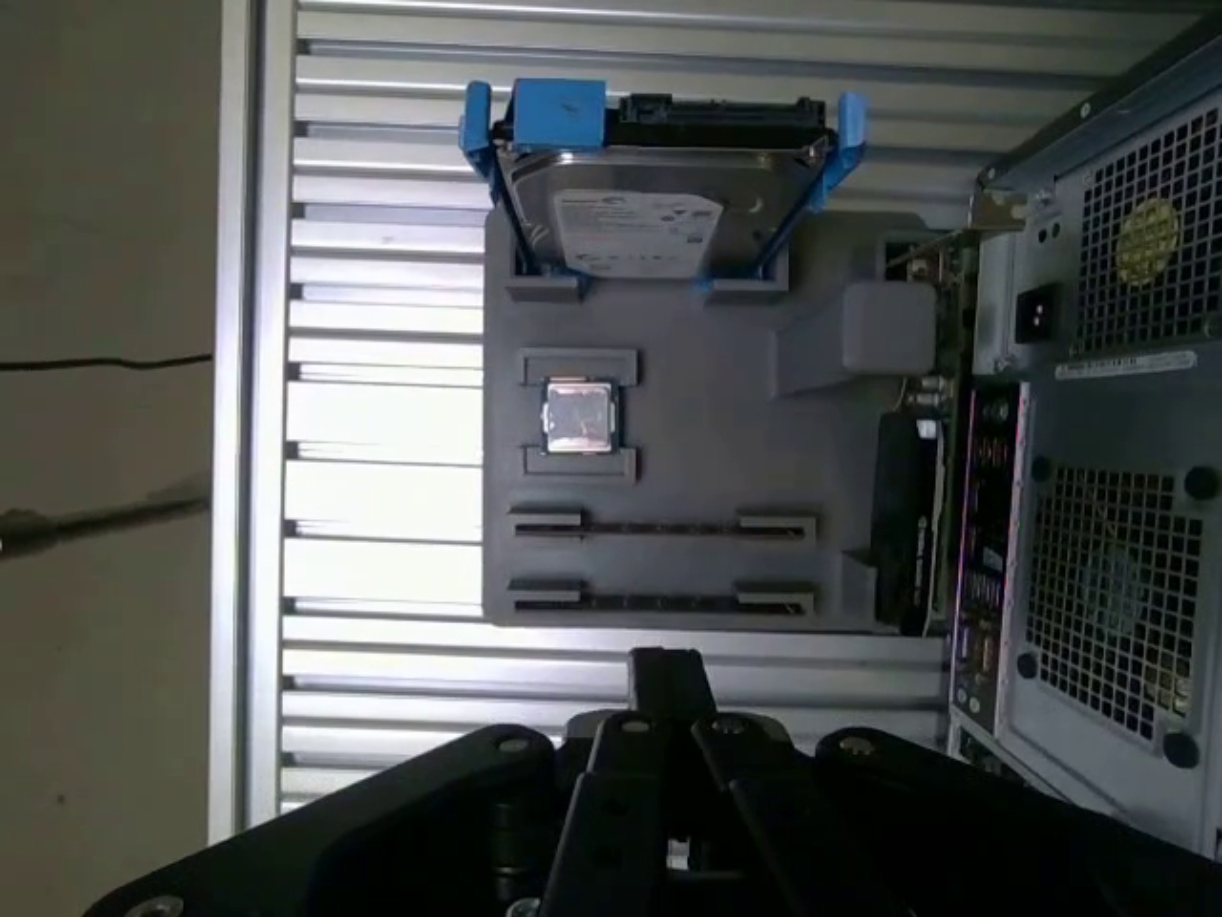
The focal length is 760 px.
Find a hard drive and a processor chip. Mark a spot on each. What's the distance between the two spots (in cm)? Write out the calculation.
Hard drive: at (657, 211), depth ≈ 26.3 cm
Processor chip: at (579, 415), depth ≈ 35.6 cm
Difference across the image ≈ 7.2 cm
Depth difference = 35.6 - 26.3 = 9.3 cm
Total distance = √(difference across the image² + depth difference²) = √(7.2² + 9.3²) = 11.8 cm
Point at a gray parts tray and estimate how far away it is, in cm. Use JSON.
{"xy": [728, 419], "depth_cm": 36.8}
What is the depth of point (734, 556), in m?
0.37
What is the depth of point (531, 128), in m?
0.21
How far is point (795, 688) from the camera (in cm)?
38.2
